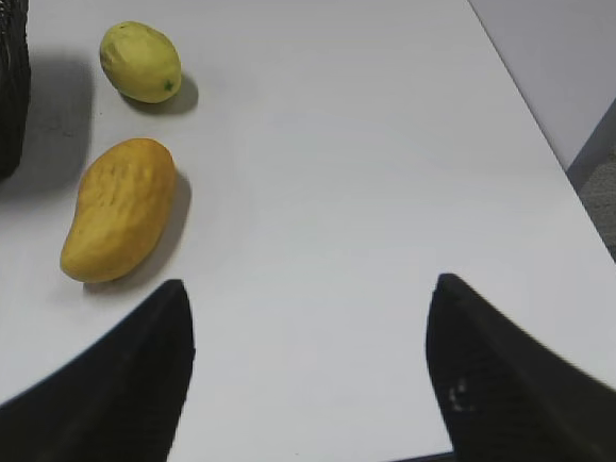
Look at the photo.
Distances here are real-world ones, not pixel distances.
Determine the distance from the spot at <594, 258> to the spot at <586, 60>. Roughly is fine.
Answer: 162 millimeters
What's the depth to the spot at <434, 49>? Roughly is fine.
Answer: 554 millimeters
Find the distance between the spot at <430, 9> and the camera. Roughly is fine.
Answer: 597 millimeters
Camera-to-spot at <586, 60> range? Roughly is fine.
Answer: 422 millimeters
Pick the nearer of the spot at <594, 258> and the spot at <99, 26>.
Answer: the spot at <594, 258>
Between the spot at <180, 65> and the spot at <344, 254>, which is at greater depth?
Answer: the spot at <180, 65>
